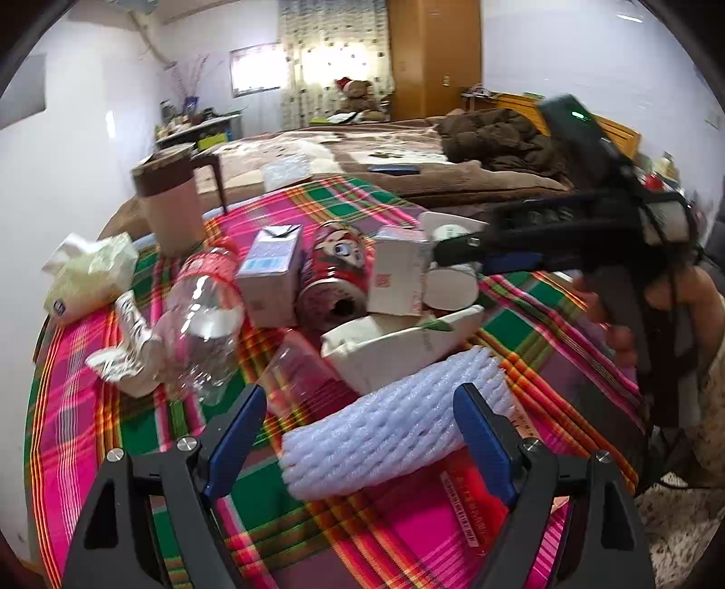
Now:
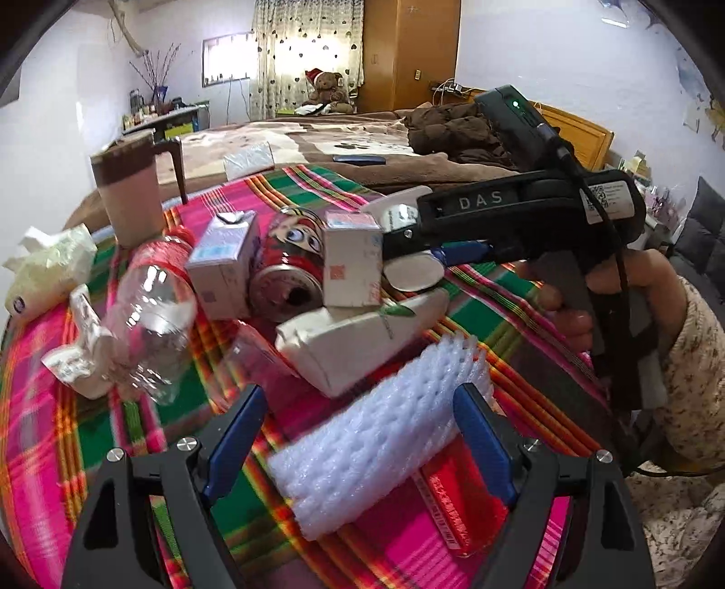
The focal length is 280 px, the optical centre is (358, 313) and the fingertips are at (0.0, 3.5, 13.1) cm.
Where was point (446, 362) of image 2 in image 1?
[464, 368]
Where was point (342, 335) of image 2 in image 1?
[385, 345]
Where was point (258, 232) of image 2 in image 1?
[303, 245]
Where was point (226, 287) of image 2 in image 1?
[275, 297]
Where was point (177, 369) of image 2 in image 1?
[225, 372]
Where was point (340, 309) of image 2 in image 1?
[383, 316]
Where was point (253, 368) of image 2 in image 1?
[296, 372]
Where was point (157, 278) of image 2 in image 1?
[205, 287]
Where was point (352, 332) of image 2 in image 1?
[394, 342]
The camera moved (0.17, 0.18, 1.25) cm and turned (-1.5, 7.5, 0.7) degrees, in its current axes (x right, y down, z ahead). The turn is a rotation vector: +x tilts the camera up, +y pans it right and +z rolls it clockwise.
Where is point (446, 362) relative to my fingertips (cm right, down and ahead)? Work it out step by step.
Same point in image 1: (464, 368)
Lens distortion: too large to triangulate
Estimated depth ≈ 13.2 cm
Right of the camera ≈ 4.3 cm
Down from the camera ≈ 2.4 cm
Offset = (right, down, depth) - fingertips = (4.3, 2.4, 13.2) - (0.0, 3.5, 13.1) = (4.3, -1.1, 0.1) cm
Between the fingers? maybe
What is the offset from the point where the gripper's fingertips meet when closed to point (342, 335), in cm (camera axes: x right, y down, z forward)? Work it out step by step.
Same point in image 1: (385, 345)
Lens distortion: small
With the camera's turn undone = (385, 345) rotated by (1.5, -7.5, -0.7) degrees = (349, 337)
Shift in x = 349 - 342 = 7 px, too small to triangulate
Estimated depth ≈ 12.8 cm
Right of the camera = (x - centre x) · depth / focal length = (342 - 358) · 12.8 / 280 = -0.7 cm
Down from the camera = (y - centre y) · depth / focal length = (335 - 313) · 12.8 / 280 = 1.0 cm
Offset = (right, down, depth) - fingertips = (-0.7, 1.0, 12.8) - (0.0, 3.5, 13.1) = (-0.7, -2.5, -0.3) cm
Between the fingers? no
